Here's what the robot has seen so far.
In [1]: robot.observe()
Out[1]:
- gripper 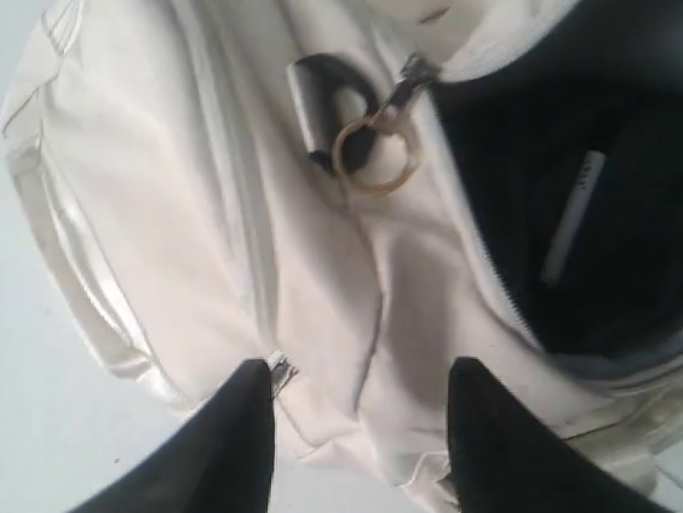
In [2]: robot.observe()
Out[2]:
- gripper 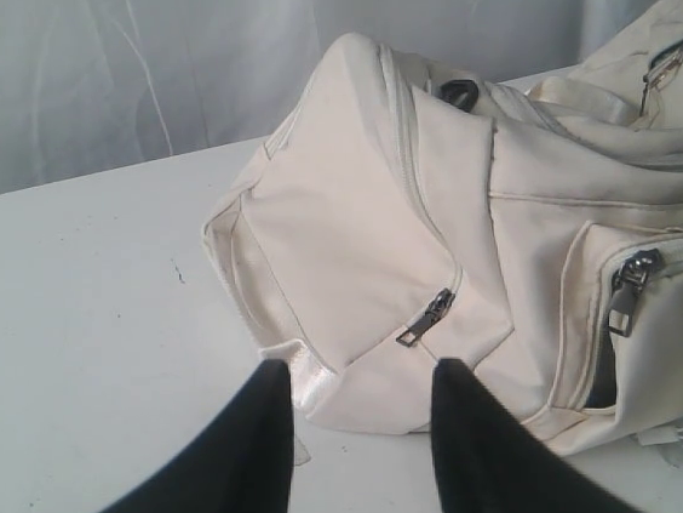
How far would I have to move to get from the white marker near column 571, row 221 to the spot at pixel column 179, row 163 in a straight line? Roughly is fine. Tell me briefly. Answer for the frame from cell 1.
About 27 cm.
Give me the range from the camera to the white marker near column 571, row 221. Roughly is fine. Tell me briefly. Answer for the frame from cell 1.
That's 38 cm.
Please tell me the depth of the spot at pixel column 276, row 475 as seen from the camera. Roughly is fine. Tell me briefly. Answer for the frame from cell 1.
Its depth is about 34 cm.
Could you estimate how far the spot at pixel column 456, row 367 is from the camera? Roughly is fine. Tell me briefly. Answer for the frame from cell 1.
It's 11 cm away.
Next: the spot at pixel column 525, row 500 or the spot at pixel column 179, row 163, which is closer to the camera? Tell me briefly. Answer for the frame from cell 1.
The spot at pixel column 525, row 500 is nearer the lens.
